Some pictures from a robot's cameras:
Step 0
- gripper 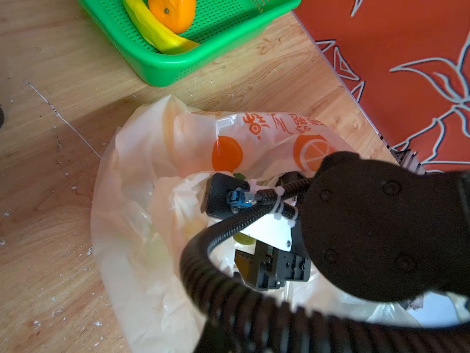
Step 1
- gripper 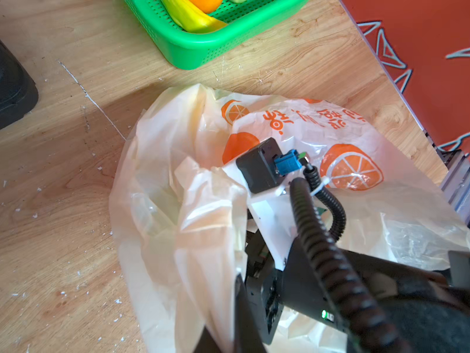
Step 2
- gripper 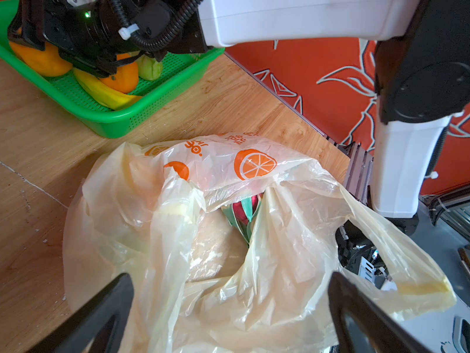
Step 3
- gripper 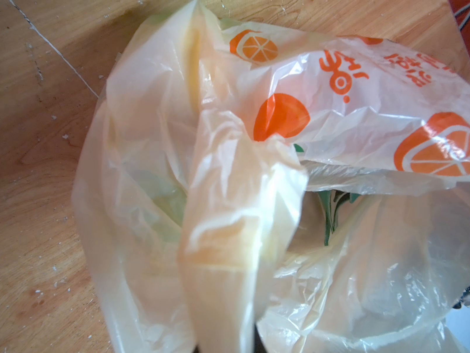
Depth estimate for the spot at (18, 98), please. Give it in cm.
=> 16.8
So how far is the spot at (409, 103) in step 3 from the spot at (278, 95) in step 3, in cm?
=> 7.6
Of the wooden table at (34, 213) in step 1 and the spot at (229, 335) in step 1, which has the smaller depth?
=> spot at (229, 335) in step 1
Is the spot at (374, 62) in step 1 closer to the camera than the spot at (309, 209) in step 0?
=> No.
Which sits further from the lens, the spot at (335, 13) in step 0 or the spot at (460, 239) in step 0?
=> spot at (335, 13) in step 0
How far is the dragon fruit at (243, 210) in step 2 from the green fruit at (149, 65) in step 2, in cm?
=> 34.2
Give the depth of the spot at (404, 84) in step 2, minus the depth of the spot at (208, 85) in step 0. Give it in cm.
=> -18.5
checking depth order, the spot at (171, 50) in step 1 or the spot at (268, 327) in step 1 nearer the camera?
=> spot at (268, 327) in step 1
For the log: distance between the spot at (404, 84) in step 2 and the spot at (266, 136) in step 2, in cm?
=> 35.1
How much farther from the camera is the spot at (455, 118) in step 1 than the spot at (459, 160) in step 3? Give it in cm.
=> 36.9
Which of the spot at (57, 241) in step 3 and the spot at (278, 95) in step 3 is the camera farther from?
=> spot at (57, 241) in step 3
